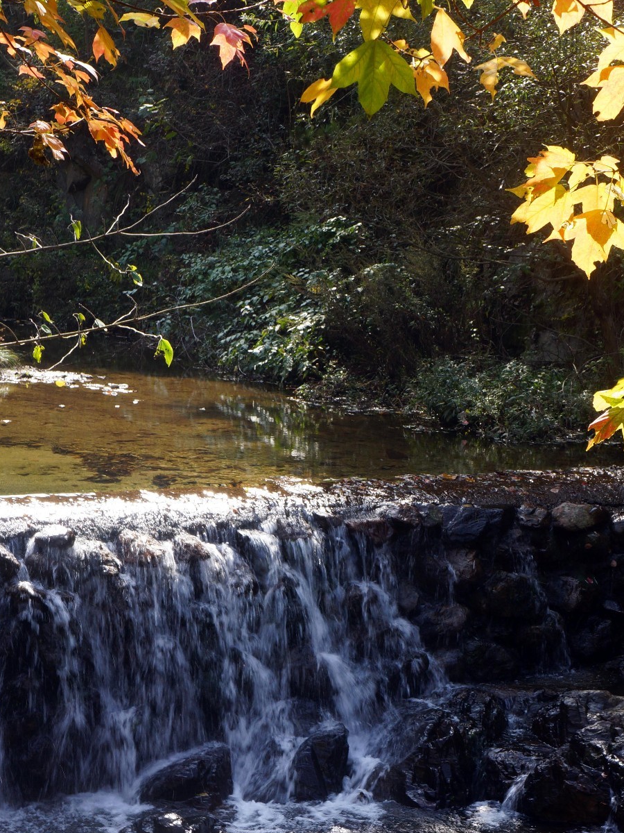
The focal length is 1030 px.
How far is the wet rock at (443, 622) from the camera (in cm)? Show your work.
Edge pixels: (412, 618), (467, 618)
Physical size ≈ 36.1 cm
Size in the image = 467 - 412 = 55 px
Distance from the camera = focal length * physical size / size in the image = 1030 * 36.1 / 55 = 676.1 cm
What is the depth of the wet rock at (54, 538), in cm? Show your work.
Edge pixels: (34, 535), (75, 538)
Physical size ≈ 24.5 cm
Size in the image = sqrt((75 - 34)^2 + (538 - 535)^2) = 41 px
Distance from the camera = focal length * physical size / size in the image = 1030 * 24.5 / 41 = 615.5 cm
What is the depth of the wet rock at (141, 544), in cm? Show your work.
Edge pixels: (120, 548), (164, 548)
Physical size ≈ 27.2 cm
Size in the image = 164 - 120 = 44 px
Distance from the camera = focal length * physical size / size in the image = 1030 * 27.2 / 44 = 636.7 cm
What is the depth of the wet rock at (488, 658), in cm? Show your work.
Edge pixels: (460, 662), (517, 662)
Physical size ≈ 37.4 cm
Size in the image = 517 - 460 = 57 px
Distance from the camera = focal length * physical size / size in the image = 1030 * 37.4 / 57 = 675.8 cm
